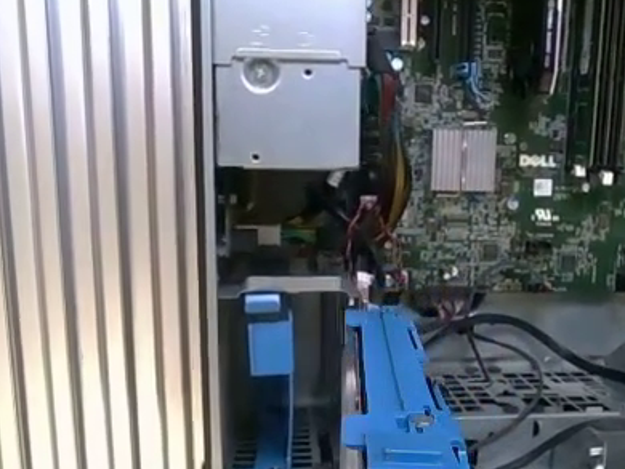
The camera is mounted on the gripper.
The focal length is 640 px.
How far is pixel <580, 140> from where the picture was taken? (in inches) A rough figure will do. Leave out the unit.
17
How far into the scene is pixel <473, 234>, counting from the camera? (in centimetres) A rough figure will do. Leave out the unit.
43
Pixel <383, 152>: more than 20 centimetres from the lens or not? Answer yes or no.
yes
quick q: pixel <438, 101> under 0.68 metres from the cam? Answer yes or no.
yes
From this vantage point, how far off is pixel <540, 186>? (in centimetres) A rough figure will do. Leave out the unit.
43
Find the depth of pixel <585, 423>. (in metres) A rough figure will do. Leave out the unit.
0.34
